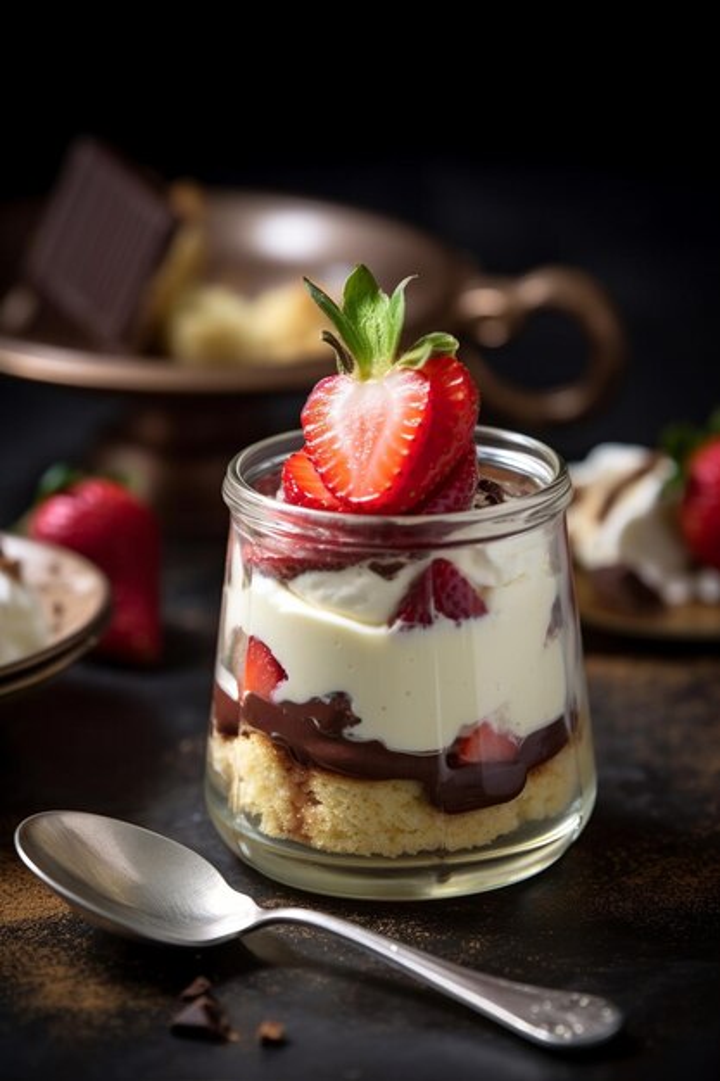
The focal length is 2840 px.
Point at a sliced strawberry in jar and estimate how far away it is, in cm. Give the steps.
Pixel: (439, 598)
Endpoints: (397, 608), (475, 589)
Apparent size = sqrt((475 - 397)**2 + (608 - 589)**2) = 80 px
Actual size ~ 1.5 cm
Distance from the camera = focal length * actual size / apparent size = 2840 * 1.5 / 80 = 53.2 cm
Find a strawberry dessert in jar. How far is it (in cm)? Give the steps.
Pixel: (399, 636)
Endpoints: (363, 268), (404, 895)
Apparent size = sqrt((404 - 363)**2 + (895 - 268)**2) = 628 px
Actual size ~ 12.0 cm
Distance from the camera = focal length * actual size / apparent size = 2840 * 12.0 / 628 = 54.3 cm
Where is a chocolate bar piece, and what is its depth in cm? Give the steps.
Pixel: (101, 246)
Endpoints: (95, 344), (104, 147)
Apparent size = sqrt((104 - 95)**2 + (344 - 147)**2) = 197 px
Actual size ~ 5.9 cm
Distance from the camera = focal length * actual size / apparent size = 2840 * 5.9 / 197 = 85.1 cm
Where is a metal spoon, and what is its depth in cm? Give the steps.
Pixel: (213, 916)
Endpoints: (16, 838), (617, 1030)
Apparent size = sqrt((617 - 16)**2 + (1030 - 838)**2) = 631 px
Actual size ~ 12.0 cm
Distance from the camera = focal length * actual size / apparent size = 2840 * 12.0 / 631 = 54.0 cm
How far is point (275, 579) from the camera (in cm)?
54.8
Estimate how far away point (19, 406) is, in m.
0.895
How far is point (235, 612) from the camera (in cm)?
56.4
